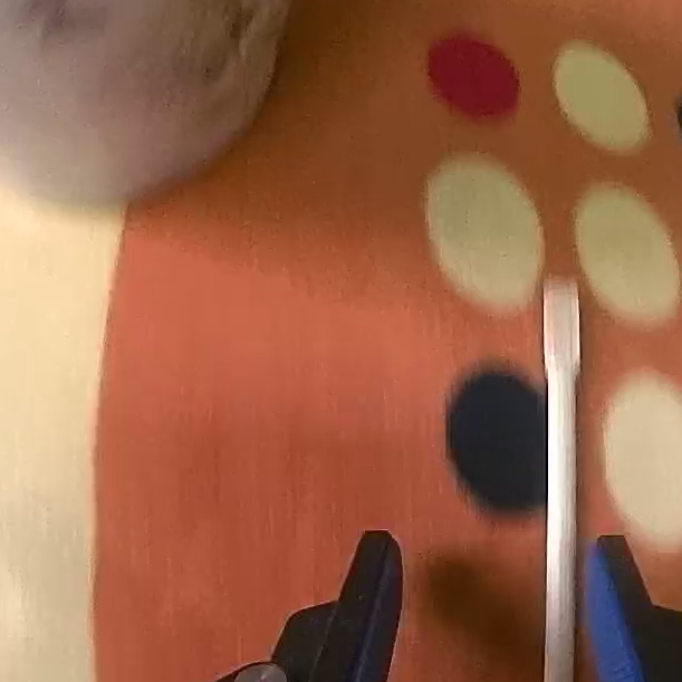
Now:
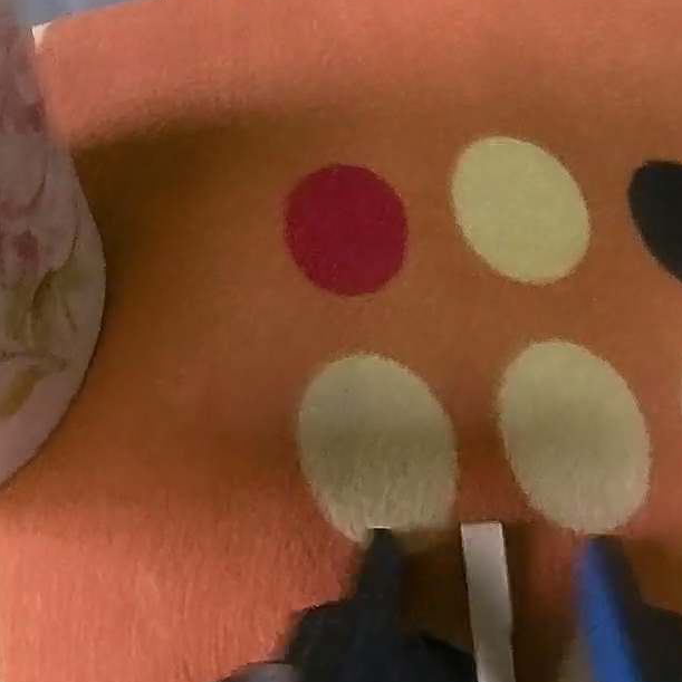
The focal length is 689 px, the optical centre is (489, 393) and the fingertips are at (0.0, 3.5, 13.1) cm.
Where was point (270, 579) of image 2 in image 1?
[389, 305]
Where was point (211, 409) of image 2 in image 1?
[355, 167]
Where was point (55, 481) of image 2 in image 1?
[201, 198]
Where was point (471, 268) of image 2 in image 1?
[562, 125]
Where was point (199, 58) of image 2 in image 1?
out of view
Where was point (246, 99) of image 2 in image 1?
out of view
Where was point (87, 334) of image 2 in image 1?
[265, 92]
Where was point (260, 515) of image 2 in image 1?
[388, 251]
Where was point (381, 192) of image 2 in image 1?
[500, 59]
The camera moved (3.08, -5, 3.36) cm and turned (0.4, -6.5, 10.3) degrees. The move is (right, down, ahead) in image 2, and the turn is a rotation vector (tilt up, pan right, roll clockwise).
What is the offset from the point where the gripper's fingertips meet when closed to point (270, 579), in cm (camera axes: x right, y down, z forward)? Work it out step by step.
In image 1: (389, 305)
Lens distortion: noticeable, but triangulation still works here
Without the rotation = (389, 305) rotated by (-0.4, 6.5, -10.3) degrees = (454, 323)
Disparity in y = 323 − 579 = -256 px
Pixels from centre = 323 − 393 = -70 px
Depth = (focal length × move down − pixels from centre × move ahead) / disparity = (689 × (-5) − (-70) × 3.36) / (-256) = (-3445 − (-235.2)) / (-256) = -3209.8 / (-256) = 12.5 cm
Right of the camera ≈ -4.2 cm
Down from the camera ≈ 3.6 cm
Offset = (right, down, depth) − fingertips = (-4.2, 3.6, 12.5) − (0.0, 3.5, 13.1) = (-4.2, 0.1, -0.6) cm
If I closed now, would that point be between the fingertips? maybe
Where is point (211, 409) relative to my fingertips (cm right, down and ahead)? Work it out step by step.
In image 1: (355, 167)
Lens distortion: noticeable, but triangulation still works here
Without the rotation = (355, 167) rotated by (-0.4, 6.5, -10.3) degrees = (398, 196)
Disparity in y = 196 − 409 = -213 px
Pixels from centre = 196 − 393 = -197 px
Depth = (focal length × move down − pixels from centre × move ahead) / disparity = (689 × (-5) − (-197) × 3.36) / (-213) = (-3445 − (-661.92)) / (-213) = -2783.08 / (-213) = 13.1 cm
Right of the camera ≈ -5.6 cm
Down from the camera ≈ 0.3 cm
Offset = (right, down, depth) − fingertips = (-5.6, 0.3, 13.1) − (0.0, 3.5, 13.1) = (-5.6, -3.2, 0.0) cm
If I closed now, would that point be between the fingertips? no
